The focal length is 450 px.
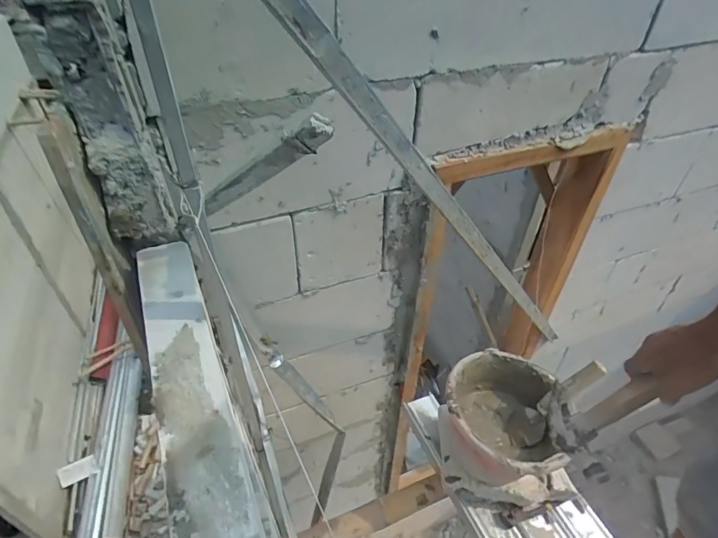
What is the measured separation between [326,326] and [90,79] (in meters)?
0.66

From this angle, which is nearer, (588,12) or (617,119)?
(588,12)

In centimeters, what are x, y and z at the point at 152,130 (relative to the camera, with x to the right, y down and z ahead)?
(-27.8, -18.7, 61.2)

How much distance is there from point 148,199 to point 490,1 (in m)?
0.59

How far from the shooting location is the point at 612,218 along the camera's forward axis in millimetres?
1245

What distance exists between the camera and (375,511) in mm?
979

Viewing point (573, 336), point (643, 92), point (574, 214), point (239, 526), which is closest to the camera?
point (239, 526)

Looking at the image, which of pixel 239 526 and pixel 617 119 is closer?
pixel 239 526

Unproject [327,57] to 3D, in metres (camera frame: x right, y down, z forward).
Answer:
(-0.034, -0.225, 0.483)

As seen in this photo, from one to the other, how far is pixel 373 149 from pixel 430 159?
121 millimetres

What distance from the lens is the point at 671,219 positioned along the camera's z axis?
1.35m

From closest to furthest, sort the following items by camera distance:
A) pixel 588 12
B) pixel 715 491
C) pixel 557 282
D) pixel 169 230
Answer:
pixel 715 491 < pixel 169 230 < pixel 588 12 < pixel 557 282

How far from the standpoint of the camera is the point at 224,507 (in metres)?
0.41

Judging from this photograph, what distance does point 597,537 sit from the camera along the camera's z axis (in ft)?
3.02

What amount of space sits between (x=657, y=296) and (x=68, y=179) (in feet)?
6.04

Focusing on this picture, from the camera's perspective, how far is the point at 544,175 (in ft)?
3.62

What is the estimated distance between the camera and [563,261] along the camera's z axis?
4.144ft

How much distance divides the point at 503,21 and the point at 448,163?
0.800 feet

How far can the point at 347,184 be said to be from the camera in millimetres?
803

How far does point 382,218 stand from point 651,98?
646 mm

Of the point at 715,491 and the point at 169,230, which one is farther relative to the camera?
the point at 169,230

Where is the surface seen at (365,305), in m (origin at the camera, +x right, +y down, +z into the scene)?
(0.016, 0.083, 1.044)

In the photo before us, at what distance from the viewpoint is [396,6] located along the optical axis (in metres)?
0.66
